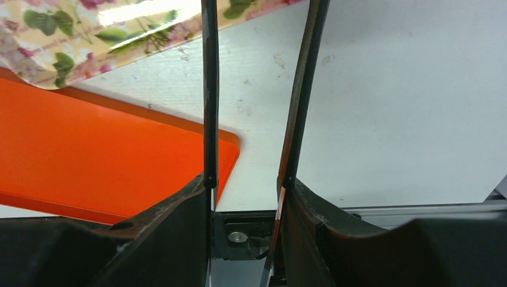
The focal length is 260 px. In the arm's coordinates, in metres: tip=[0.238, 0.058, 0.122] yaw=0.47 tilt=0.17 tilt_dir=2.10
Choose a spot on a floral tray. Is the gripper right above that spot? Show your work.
Floral tray: pixel (69, 39)
Going straight down, the gripper lands at: (249, 82)
Offset right in the image ≈ -0.144 m
Offset up in the image ≈ 0.041 m
Image right, in the arm's axes = (cos(yaw), sin(yaw)) = (cos(0.47), sin(0.47)) = (0.892, 0.453)
Image up, in the arm's axes = (-sin(yaw), cos(yaw)) = (-0.453, 0.892)
Move = offset right * image right + offset up * image up = -0.144 * (0.892, 0.453) + 0.041 * (-0.453, 0.892) = (-0.147, -0.029) m
Goal = tip + move = (0.238, 0.058) + (-0.147, -0.029) = (0.091, 0.029) m
Distance to move = sqrt((-0.147)^2 + (-0.029)^2) = 0.150 m
Lined up (within 0.02 m)? 0.150 >= 0.02, so no
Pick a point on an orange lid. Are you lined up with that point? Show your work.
Orange lid: pixel (99, 155)
Going straight down, the gripper lands at: (249, 82)
Offset right in the image ≈ -0.170 m
Offset up in the image ≈ -0.090 m
Image right, in the arm's axes = (cos(yaw), sin(yaw)) = (cos(0.47), sin(0.47)) = (0.892, 0.453)
Image up, in the arm's axes = (-sin(yaw), cos(yaw)) = (-0.453, 0.892)
Move = offset right * image right + offset up * image up = -0.170 * (0.892, 0.453) + (-0.090) * (-0.453, 0.892) = (-0.111, -0.157) m
Goal = tip + move = (0.238, 0.058) + (-0.111, -0.157) = (0.127, -0.099) m
Distance to move = sqrt((-0.111)^2 + (-0.157)^2) = 0.192 m
Lined up (within 0.02 m)? 0.192 >= 0.02, so no
